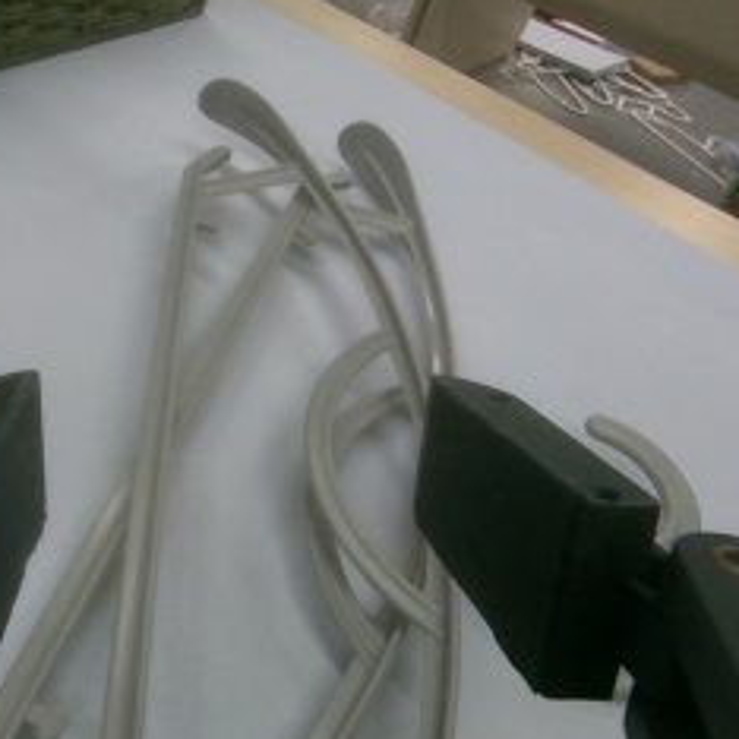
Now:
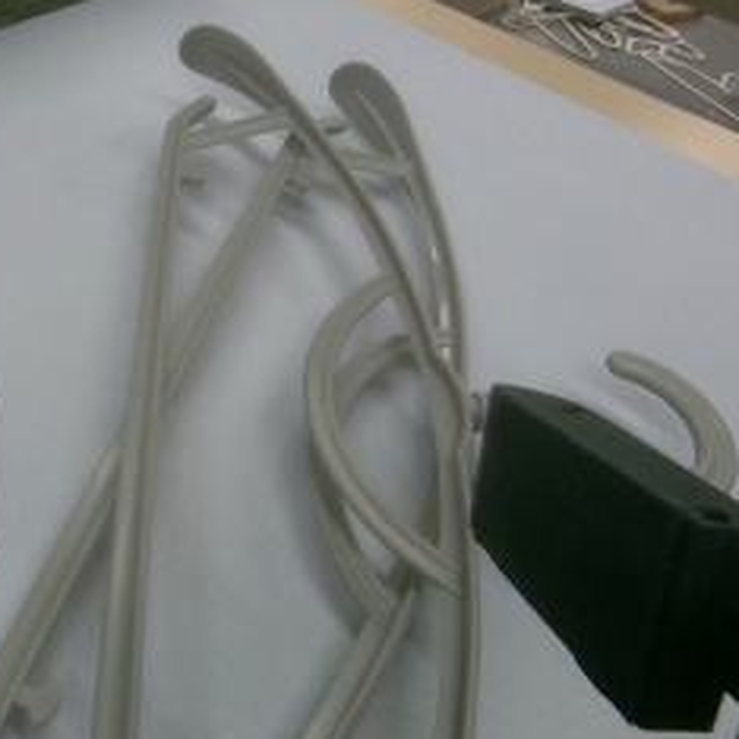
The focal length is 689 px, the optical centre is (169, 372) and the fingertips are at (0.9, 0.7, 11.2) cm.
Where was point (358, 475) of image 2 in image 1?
[350, 516]
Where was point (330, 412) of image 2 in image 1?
[327, 455]
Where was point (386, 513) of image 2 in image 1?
[374, 554]
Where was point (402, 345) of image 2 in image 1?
[397, 397]
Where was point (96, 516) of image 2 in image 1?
[106, 546]
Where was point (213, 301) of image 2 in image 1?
[223, 343]
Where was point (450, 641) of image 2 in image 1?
[430, 682]
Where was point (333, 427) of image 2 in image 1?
[329, 470]
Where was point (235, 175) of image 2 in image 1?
[246, 223]
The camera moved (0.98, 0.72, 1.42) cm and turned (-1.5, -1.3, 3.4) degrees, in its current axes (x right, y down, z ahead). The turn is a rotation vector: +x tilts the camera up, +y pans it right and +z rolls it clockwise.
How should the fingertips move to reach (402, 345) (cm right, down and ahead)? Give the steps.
Same point in image 1: (397, 397)
Lens distortion: small
Corrected for the turn = (397, 397) rotated by (1.5, 1.3, -3.4) degrees = (415, 365)
Parallax in y = 365 - 345 = 20 px
Pixels from centre = 365 - 372 = -7 px
Depth = (focal length × move down - pixels from centre × move ahead) / parallax = (689 × 0.72 - (-7) × 1.42) / 20 = (496.08 - (-9.94)) / 20 = 506.02 / 20 = 25.3 cm
Right of the camera = (x - centre x) × depth / focal length = (402 - 169) × 25.3 / 689 = 8.6 cm
Down from the camera = (y - centre y) × depth / focal length = (345 - 372) × 25.3 / 689 = -1.0 cm
Offset = (right, down, depth) - fingertips = (8.6, -1.0, 25.3) - (0.9, 0.7, 11.2) = (7.7, -1.7, 14.1) cm
Between the fingers? no
